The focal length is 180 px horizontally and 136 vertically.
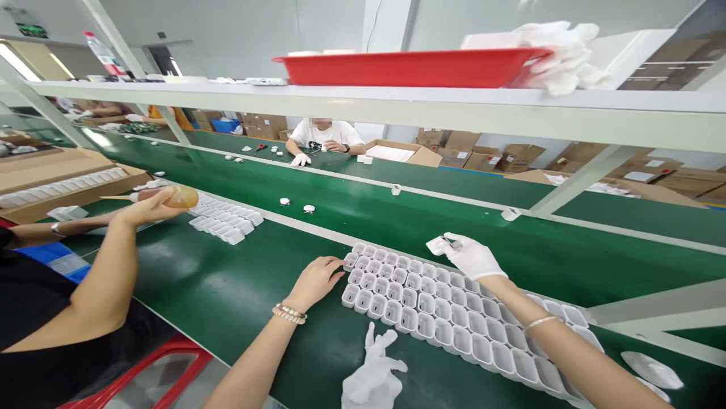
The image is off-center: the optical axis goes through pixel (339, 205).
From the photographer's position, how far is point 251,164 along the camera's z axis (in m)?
1.092

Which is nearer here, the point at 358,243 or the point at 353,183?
the point at 358,243

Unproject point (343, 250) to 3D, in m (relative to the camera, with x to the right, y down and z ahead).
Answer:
(0.011, 0.165, 0.504)

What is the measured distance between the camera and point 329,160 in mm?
1139

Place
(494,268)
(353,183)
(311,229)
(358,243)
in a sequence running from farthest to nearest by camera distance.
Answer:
1. (353,183)
2. (311,229)
3. (358,243)
4. (494,268)

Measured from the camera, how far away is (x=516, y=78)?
0.237 meters

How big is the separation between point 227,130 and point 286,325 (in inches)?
255.31

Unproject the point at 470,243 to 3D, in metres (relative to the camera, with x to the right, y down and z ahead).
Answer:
(0.255, 0.097, 0.354)

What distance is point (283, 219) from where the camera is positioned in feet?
1.991

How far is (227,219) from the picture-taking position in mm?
565

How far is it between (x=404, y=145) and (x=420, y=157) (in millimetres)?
341

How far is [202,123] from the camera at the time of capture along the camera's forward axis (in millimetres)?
5449

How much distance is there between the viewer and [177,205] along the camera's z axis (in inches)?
16.43

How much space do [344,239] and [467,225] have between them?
18.73 inches

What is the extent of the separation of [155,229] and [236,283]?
0.369 m

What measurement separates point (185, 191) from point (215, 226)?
0.170m

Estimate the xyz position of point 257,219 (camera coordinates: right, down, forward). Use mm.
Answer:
(-267, 57, 586)

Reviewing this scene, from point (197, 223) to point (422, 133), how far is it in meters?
3.028

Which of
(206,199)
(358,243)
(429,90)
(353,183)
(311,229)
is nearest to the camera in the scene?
(429,90)

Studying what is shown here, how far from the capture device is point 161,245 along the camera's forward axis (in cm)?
57.6

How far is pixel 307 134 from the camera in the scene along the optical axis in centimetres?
125.2

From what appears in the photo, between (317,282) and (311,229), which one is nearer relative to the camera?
(317,282)
